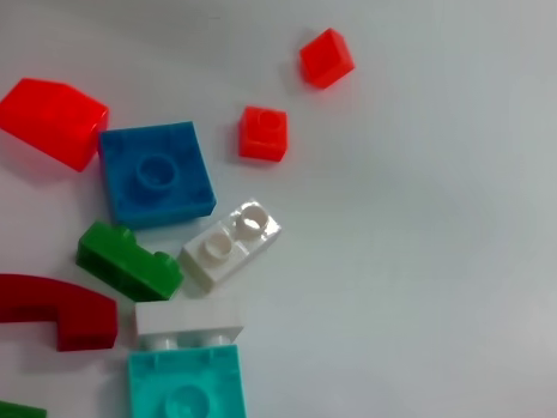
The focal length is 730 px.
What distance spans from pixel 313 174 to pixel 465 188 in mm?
61

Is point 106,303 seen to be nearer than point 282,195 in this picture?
Yes

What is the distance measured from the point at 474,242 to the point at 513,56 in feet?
0.324

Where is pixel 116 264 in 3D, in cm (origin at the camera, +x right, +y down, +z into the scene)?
(-4.7, 1.6, 21.1)

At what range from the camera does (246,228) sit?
234 millimetres

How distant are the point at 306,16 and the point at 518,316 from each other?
0.143m

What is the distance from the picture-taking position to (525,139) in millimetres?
300

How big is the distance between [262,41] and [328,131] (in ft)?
0.150

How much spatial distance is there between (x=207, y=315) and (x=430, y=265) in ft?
0.291

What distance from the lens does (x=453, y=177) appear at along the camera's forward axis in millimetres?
281

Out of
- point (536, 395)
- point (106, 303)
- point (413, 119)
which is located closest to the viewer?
point (106, 303)

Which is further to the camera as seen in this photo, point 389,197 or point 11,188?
point 389,197

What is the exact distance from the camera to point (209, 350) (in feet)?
0.688

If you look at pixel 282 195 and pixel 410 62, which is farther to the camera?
pixel 410 62

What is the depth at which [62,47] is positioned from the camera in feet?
0.848

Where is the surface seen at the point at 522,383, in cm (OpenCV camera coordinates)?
(8.1, 5.8, 24.7)

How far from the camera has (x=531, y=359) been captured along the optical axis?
25.2cm

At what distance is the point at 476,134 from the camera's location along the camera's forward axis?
29.4 centimetres

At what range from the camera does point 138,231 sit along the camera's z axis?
234mm

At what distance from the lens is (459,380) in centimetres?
24.1

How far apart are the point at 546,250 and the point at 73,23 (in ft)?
0.634

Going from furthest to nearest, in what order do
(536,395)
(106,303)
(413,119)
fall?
(413,119)
(536,395)
(106,303)

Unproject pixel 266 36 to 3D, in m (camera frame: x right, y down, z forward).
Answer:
(-0.005, -0.068, 0.288)
